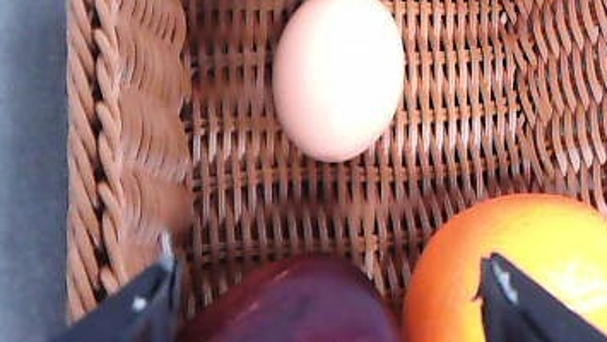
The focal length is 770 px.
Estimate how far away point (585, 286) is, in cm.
21.6
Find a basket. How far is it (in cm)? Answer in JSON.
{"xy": [548, 76], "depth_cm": 29.5}
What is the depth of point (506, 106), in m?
0.301
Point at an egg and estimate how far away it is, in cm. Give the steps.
Pixel: (339, 60)
Endpoints: (272, 74), (404, 74)
Size in pixels = 404 − 272 = 132 px
Actual size ≈ 4.3 cm
Depth = focal length × actual size ÷ size in pixels = 770 × 4.3 ÷ 132 = 25.1 cm
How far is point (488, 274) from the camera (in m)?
0.120
